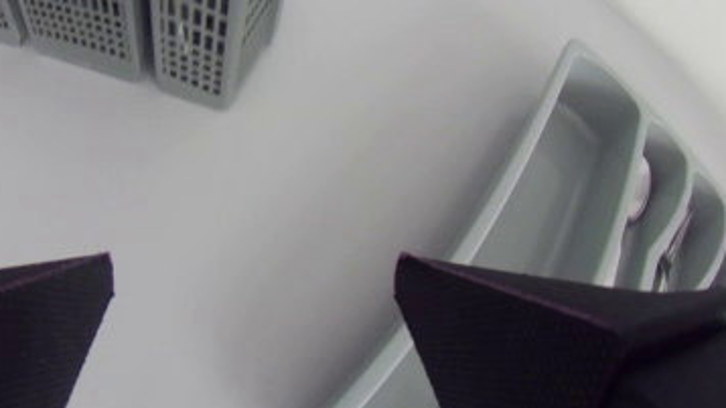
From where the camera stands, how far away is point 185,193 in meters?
0.242

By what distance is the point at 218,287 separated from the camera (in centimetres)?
22.7

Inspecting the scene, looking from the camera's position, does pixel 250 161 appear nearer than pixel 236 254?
No

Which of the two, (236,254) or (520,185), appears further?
(520,185)

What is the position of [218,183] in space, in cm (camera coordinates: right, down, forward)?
(-8.1, -1.1, 25.1)

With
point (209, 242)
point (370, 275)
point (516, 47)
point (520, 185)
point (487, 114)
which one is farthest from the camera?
point (516, 47)

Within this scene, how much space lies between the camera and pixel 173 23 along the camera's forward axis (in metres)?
0.213

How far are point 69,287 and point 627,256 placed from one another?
36.6 centimetres

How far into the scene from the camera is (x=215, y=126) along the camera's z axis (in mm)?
266

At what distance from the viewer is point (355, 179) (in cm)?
28.1

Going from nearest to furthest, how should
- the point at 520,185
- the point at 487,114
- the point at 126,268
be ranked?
the point at 126,268 → the point at 520,185 → the point at 487,114

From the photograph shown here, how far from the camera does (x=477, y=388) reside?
76mm

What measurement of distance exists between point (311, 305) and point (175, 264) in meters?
0.074

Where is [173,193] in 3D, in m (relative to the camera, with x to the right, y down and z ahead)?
(-0.104, -0.004, 0.240)

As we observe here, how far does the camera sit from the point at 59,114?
0.768 ft

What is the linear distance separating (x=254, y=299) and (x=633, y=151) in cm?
28.0

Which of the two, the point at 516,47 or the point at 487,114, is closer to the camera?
the point at 487,114

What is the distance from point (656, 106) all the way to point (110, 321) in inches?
21.86

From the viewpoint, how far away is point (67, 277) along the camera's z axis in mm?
72

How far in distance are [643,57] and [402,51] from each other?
0.375 m

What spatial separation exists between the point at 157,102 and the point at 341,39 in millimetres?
147

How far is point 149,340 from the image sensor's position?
20.4 cm

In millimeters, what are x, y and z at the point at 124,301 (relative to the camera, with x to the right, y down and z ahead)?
(-117, 52, 207)
